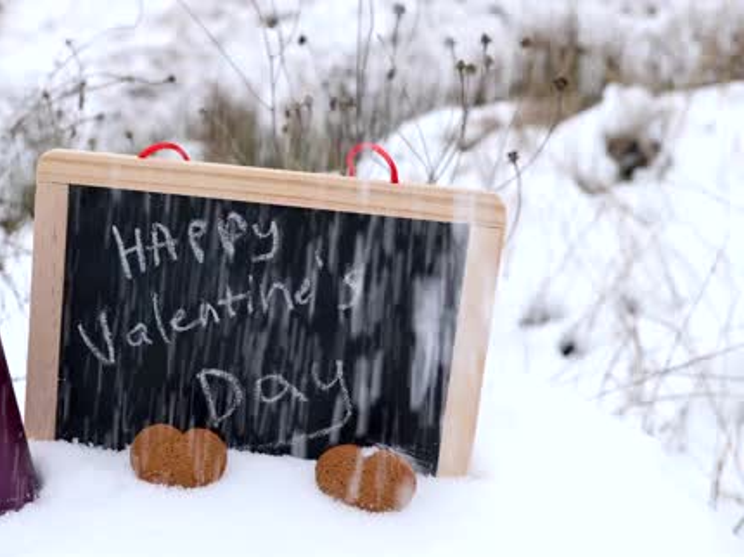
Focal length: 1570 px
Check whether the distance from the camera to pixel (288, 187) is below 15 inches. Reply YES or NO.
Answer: NO.
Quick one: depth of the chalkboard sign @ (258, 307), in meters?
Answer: About 0.753 meters.
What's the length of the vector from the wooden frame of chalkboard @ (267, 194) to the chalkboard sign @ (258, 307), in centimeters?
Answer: About 5.6 centimeters.
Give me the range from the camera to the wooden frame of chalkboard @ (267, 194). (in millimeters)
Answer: About 735 millimeters.
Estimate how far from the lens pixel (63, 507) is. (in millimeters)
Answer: About 726 millimeters.
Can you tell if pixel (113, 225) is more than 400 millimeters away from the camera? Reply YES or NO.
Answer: YES.
